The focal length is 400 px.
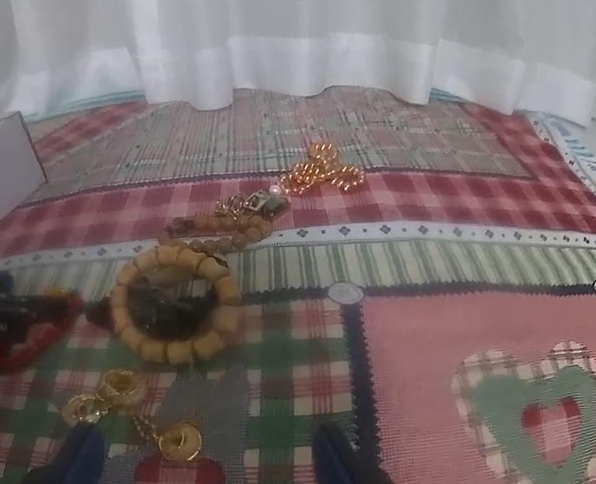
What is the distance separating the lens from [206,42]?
0.47 m

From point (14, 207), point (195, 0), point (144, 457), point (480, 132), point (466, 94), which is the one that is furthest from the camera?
point (466, 94)

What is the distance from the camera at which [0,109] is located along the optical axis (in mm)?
583

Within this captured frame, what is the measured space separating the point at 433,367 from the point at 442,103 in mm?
468

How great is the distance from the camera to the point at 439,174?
0.40 m

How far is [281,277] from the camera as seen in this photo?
0.911ft

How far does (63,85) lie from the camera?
59.5cm

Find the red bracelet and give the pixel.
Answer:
(23, 350)

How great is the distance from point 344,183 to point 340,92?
0.882 feet

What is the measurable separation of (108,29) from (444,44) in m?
0.53

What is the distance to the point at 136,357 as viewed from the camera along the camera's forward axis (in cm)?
22.5

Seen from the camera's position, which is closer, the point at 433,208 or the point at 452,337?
the point at 452,337

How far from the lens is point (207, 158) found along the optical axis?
422mm

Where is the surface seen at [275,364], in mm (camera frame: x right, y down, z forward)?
(-12, 70, 223)

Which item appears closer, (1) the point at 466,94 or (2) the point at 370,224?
(2) the point at 370,224

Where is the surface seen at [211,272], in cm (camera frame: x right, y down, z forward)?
(-5.3, 1.9, 24.2)

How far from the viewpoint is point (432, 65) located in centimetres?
50.9

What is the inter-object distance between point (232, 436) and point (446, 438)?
4.59 inches

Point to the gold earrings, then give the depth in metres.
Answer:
[176,442], 0.182 metres
